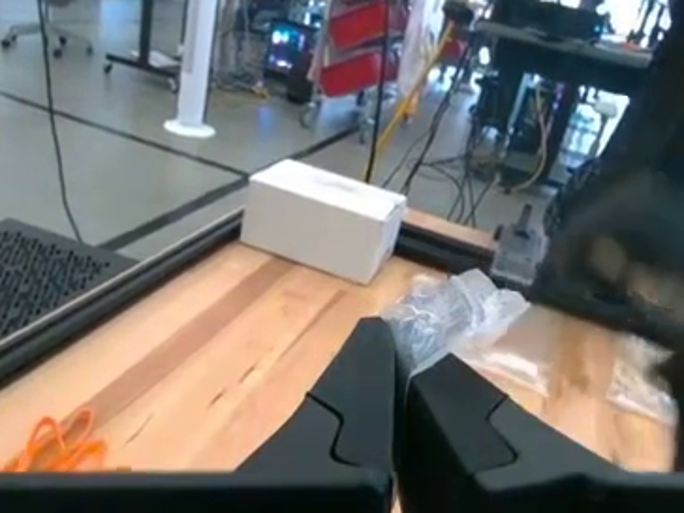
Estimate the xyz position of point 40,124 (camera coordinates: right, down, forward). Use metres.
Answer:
(-1.522, -0.663, 3.015)

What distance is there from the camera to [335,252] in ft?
2.164

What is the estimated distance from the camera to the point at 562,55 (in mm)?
966

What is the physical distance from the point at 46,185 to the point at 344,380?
2.643 metres

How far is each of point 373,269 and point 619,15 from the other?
2.166 feet

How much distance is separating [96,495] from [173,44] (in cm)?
459.0

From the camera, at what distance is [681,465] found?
22.4cm

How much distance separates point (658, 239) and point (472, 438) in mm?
196

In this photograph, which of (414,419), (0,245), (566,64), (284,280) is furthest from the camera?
(566,64)

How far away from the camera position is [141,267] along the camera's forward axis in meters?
0.565

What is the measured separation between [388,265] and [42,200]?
6.533ft

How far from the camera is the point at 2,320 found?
706mm

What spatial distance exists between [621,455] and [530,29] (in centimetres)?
73.4

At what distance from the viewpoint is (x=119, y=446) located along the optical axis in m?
0.392

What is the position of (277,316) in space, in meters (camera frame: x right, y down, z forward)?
(-0.061, 0.056, 0.572)

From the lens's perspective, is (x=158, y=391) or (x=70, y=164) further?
(x=70, y=164)

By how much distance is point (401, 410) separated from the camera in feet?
0.268

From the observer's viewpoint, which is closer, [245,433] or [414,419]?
[414,419]

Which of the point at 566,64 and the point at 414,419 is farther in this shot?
the point at 566,64

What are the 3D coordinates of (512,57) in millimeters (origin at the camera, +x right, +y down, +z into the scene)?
(285, -335, 1018)

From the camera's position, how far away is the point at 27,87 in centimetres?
355.4

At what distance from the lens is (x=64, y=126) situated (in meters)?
3.055

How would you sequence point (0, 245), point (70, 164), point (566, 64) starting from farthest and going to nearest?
1. point (70, 164)
2. point (566, 64)
3. point (0, 245)
